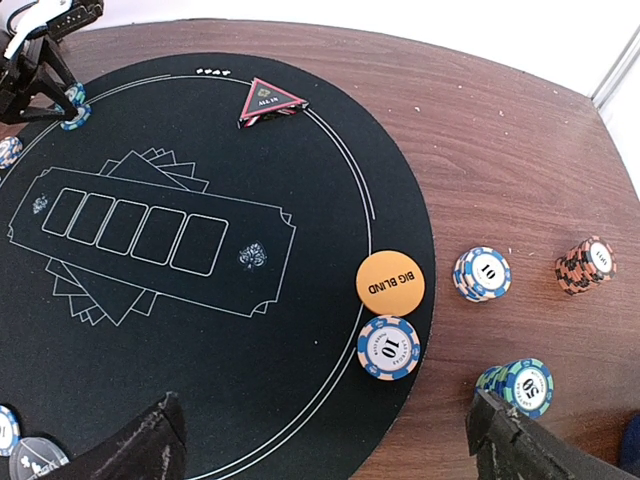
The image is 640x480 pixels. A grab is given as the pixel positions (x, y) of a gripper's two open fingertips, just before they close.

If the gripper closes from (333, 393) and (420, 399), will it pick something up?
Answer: No

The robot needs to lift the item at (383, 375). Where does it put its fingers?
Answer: [[358, 311], [411, 389]]

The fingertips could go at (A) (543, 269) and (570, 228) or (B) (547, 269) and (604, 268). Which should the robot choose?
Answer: B

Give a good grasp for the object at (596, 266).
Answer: [[562, 241], [594, 302]]

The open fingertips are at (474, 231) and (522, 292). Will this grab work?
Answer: No

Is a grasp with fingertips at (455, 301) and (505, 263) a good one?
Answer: Yes

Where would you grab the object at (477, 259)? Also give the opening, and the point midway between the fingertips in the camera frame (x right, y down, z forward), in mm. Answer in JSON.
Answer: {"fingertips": [[454, 245], [503, 310]], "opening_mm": 63, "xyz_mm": [116, 31, 238]}

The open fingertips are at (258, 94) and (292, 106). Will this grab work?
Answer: No

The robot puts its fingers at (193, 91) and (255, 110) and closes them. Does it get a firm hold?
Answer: No

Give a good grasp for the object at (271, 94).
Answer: [[232, 112], [317, 106]]

